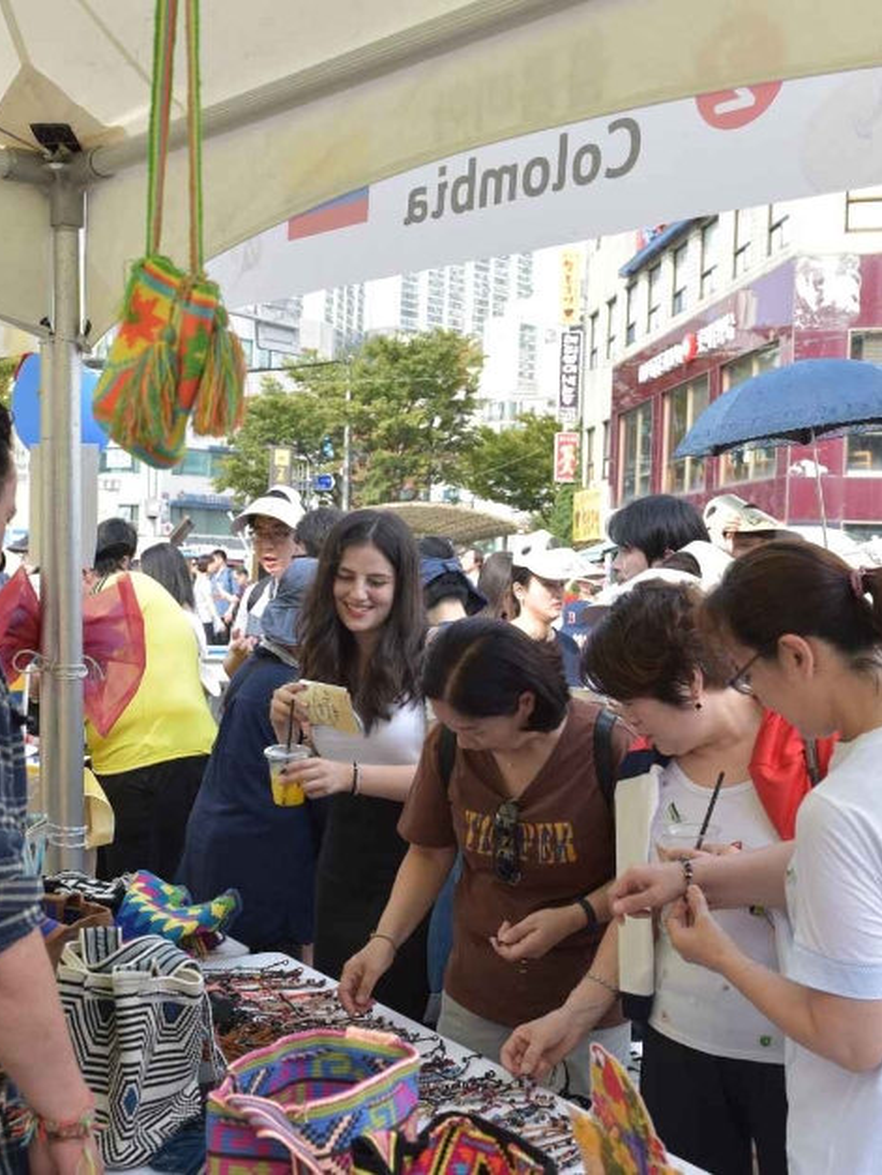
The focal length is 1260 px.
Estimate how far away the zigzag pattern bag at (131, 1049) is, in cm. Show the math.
Opposite edges: (103, 925), (166, 1170)
True size ≈ 38.3 cm
Size in the image = √((166 − 103)² + (1170 − 925)²) = 253 px
Depth = focal length × true size ÷ size in the image = 1260 × 38.3 ÷ 253 = 190.7 cm
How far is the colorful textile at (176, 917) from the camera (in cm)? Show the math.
Opposite edges: (121, 899), (230, 925)
True size ≈ 21.4 cm
Size in the image = √((230 − 121)² + (925 − 899)²) = 112 px
Depth = focal length × true size ÷ size in the image = 1260 × 21.4 ÷ 112 = 240.8 cm
